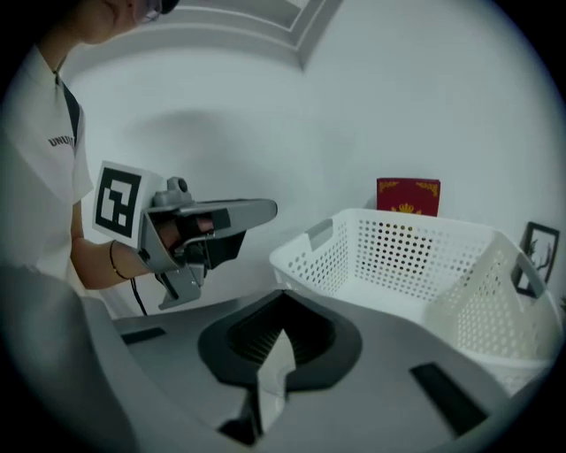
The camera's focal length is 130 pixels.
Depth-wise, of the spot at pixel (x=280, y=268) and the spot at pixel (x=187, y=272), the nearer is the spot at pixel (x=187, y=272).
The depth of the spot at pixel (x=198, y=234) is 120mm.
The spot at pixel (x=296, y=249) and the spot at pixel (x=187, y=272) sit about 153mm from each other.
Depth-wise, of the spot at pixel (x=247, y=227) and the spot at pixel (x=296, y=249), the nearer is the spot at pixel (x=247, y=227).
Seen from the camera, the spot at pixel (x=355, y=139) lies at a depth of 423mm.
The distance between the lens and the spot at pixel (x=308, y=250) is 228mm.
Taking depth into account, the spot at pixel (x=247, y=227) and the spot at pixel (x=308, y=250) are 130mm apart.
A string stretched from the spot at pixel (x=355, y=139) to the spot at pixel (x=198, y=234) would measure 576mm.
